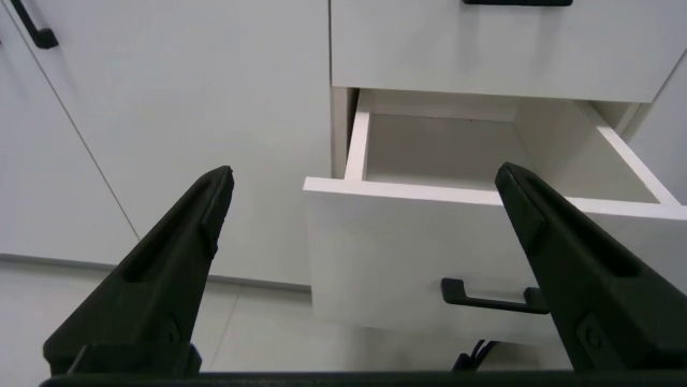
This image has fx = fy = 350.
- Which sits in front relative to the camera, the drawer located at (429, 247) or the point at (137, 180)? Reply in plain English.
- From the camera's viewpoint, the closer of the drawer located at (429, 247) and the point at (137, 180) is the drawer located at (429, 247).
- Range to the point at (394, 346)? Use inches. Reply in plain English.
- The distance from the camera to the point at (394, 346) is 27.9 in.
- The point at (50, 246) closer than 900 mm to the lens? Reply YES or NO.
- YES
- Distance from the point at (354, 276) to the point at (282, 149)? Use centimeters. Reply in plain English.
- The vector from the point at (282, 149) to the point at (354, 276) has a length of 21.9 cm.
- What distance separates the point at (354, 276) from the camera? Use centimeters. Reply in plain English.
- Looking through the camera, the point at (354, 276) is about 34.9 cm away.
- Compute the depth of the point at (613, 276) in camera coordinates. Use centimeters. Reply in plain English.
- The camera sees the point at (613, 276) at a depth of 8.1 cm.
